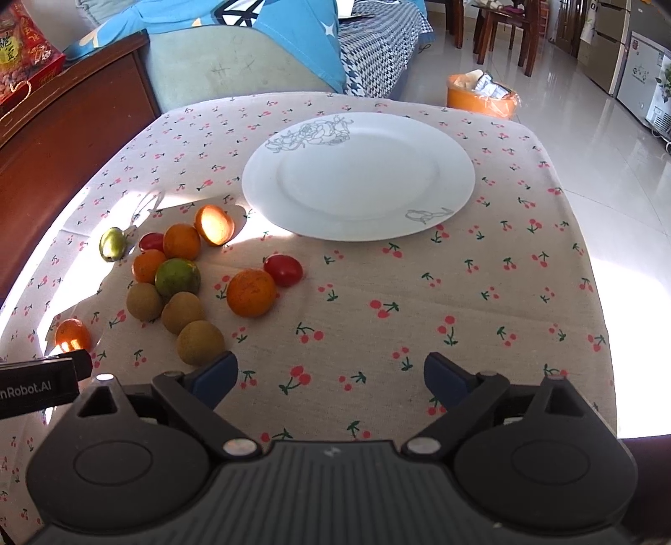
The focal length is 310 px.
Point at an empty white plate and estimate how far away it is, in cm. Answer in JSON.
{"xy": [455, 168], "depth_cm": 25.0}
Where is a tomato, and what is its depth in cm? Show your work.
Pixel: (283, 271)
Opposite edges: (272, 255), (296, 283)
Size in pixels = sqrt((296 - 272)**2 + (283 - 255)**2) = 37 px
Real size ~ 2.5 cm
Depth = focal length * real size / size in pixels = 310 * 2.5 / 37 = 20.9 cm
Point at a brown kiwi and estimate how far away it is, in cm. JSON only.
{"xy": [200, 342], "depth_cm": 16.7}
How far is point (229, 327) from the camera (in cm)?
19.4
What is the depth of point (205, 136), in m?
0.356
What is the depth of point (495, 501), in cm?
3.8
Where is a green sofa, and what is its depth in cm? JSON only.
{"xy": [235, 63], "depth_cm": 35.8}
